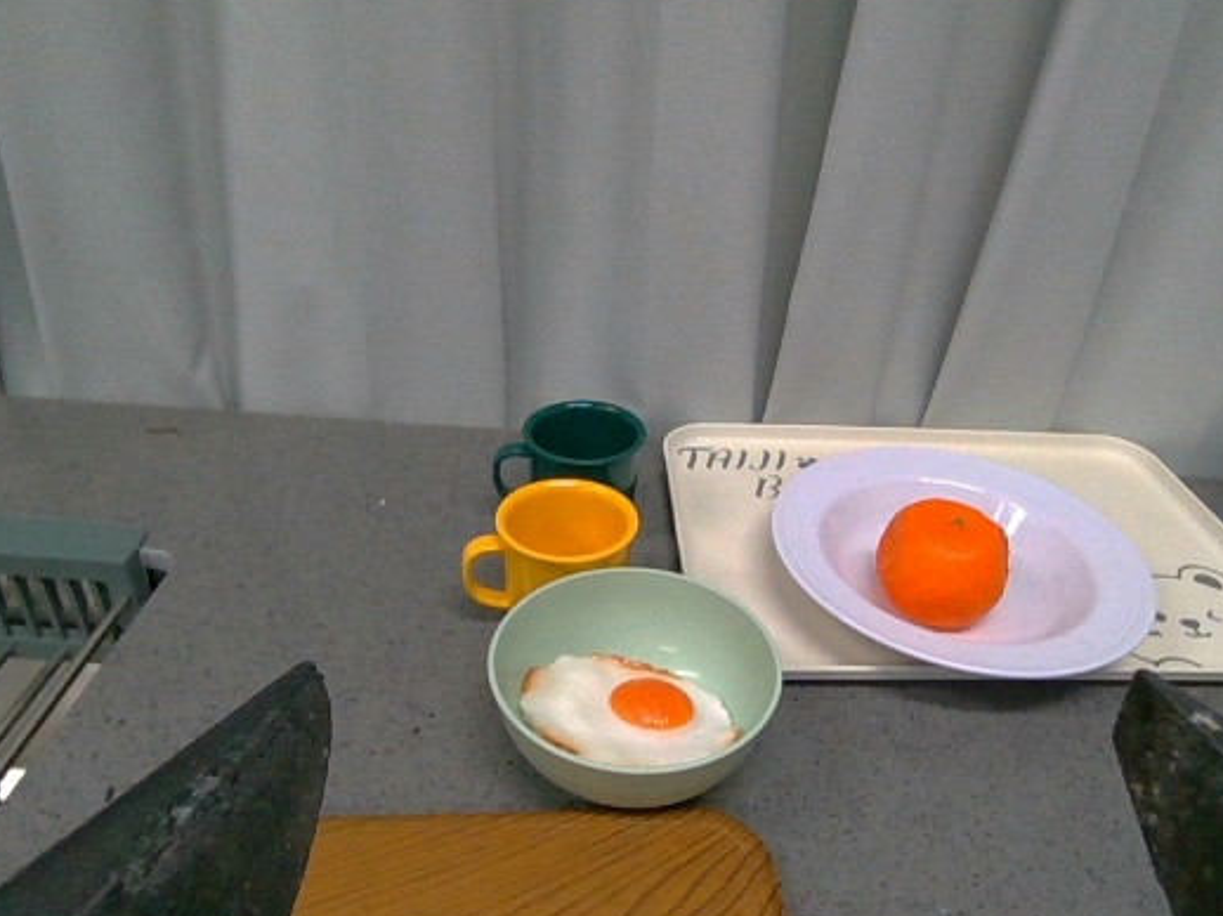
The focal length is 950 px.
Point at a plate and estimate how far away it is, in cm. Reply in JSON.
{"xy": [1073, 612], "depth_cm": 55.9}
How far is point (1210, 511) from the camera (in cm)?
68.8
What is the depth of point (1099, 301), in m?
0.665
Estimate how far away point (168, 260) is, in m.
0.670
